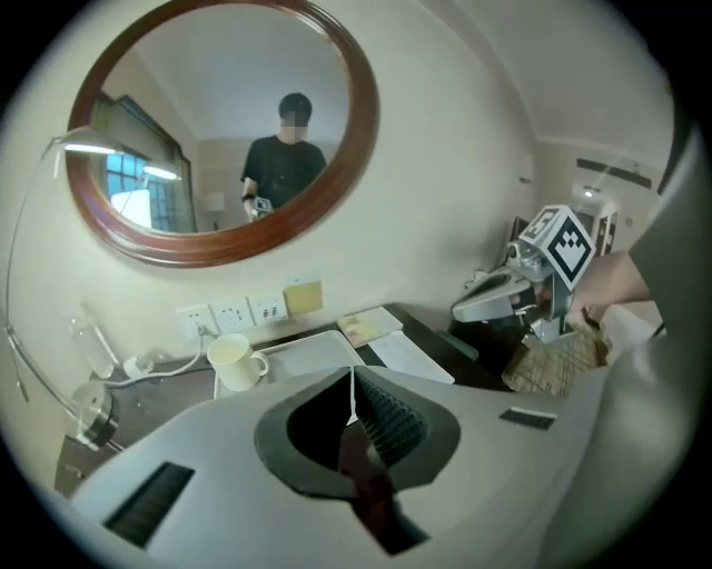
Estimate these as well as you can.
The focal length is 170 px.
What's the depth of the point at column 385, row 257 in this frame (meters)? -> 0.553 meters.
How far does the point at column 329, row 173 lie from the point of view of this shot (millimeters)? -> 357 millimeters.
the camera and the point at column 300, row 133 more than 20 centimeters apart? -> Yes.
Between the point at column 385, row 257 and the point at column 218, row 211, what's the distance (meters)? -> 0.478 meters.
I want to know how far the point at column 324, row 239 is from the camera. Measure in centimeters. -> 42.9 centimeters.
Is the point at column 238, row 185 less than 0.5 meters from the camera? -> Yes.
